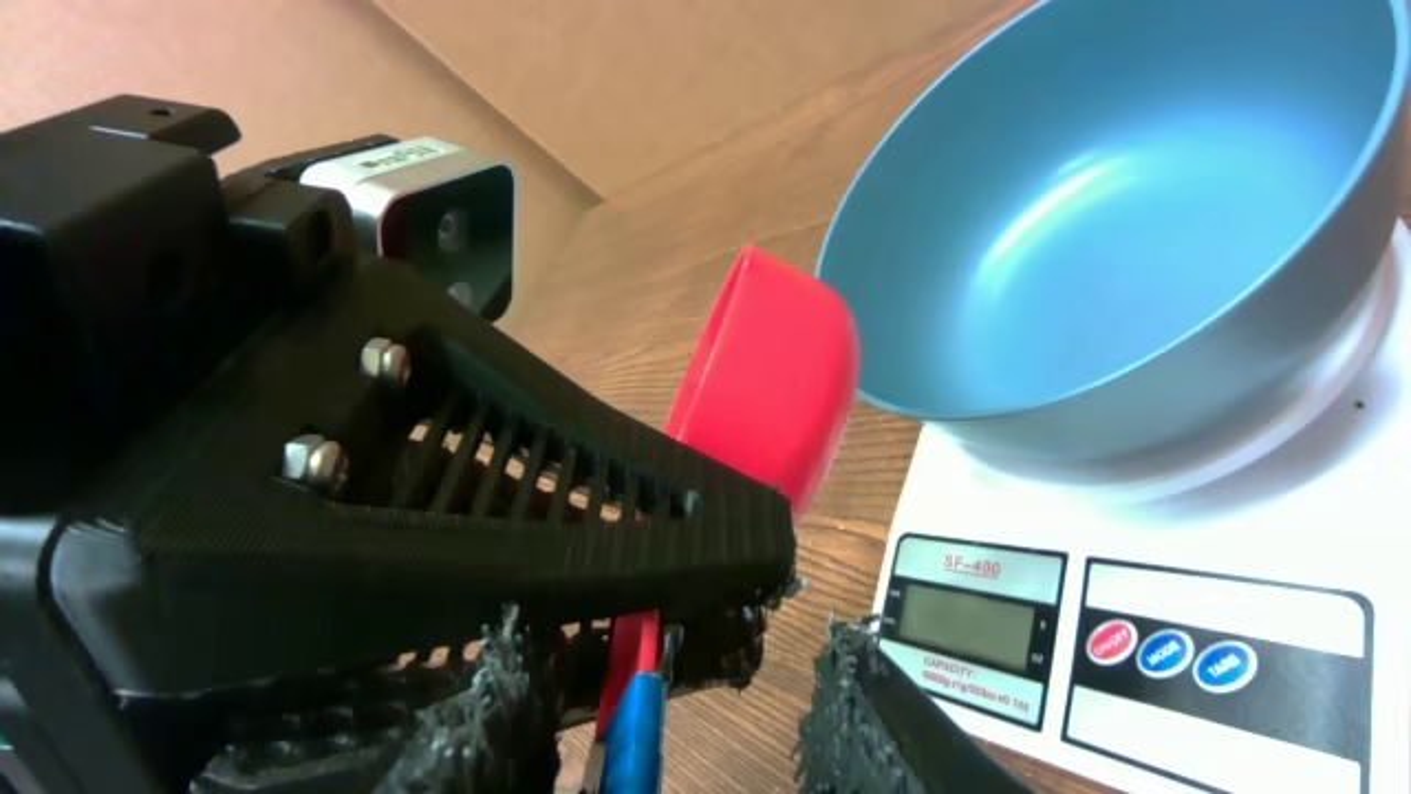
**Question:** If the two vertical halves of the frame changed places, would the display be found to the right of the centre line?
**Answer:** no

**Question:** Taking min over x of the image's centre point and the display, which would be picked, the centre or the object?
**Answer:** the centre

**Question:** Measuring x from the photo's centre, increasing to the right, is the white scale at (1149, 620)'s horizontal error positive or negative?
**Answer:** positive

